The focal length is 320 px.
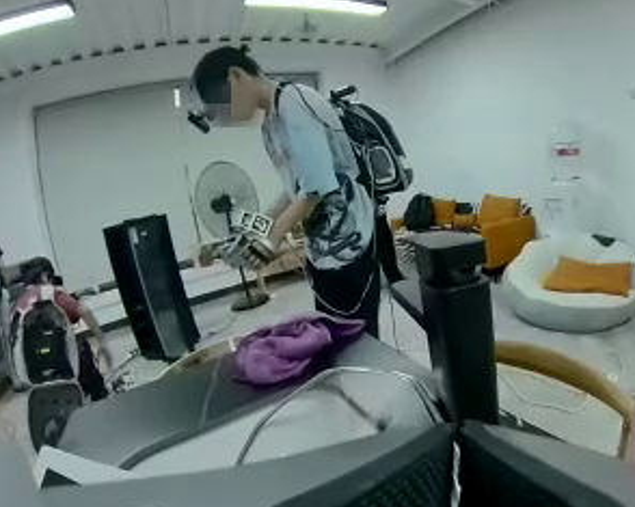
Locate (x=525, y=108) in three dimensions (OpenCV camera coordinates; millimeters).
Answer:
(1793, -1410, 2434)

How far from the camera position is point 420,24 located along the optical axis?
3.409m

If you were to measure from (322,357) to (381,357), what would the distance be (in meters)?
0.090

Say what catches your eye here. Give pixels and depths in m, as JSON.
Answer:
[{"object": "lid", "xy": [314, 400], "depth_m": 0.392}]

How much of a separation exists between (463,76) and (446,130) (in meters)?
0.670

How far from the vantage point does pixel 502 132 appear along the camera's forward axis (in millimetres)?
2768

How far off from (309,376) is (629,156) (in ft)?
8.763

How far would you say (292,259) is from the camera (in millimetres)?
4304

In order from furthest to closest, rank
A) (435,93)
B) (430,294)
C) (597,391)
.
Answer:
(435,93) > (597,391) > (430,294)

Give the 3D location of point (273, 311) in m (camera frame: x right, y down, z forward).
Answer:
(-0.434, 0.551, 3.293)

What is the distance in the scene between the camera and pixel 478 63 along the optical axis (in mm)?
2857

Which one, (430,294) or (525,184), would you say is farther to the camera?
(525,184)

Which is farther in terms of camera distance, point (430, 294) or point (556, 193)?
point (556, 193)

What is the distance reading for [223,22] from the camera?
3.360 meters

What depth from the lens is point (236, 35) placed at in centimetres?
371.6

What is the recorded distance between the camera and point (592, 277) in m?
1.523

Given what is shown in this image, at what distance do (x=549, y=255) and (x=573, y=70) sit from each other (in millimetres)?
1629

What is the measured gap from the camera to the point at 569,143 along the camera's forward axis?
73.78 inches
